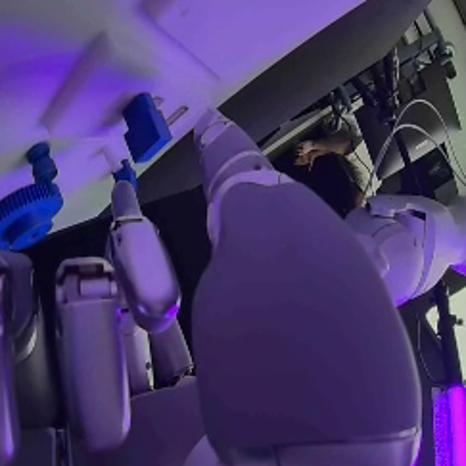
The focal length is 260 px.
(1) What would the coordinates of the small blue gear be in the camera's reference frame (x right, y up, z backward), in inches?
Solution: (-4.8, 0.3, -6.1)
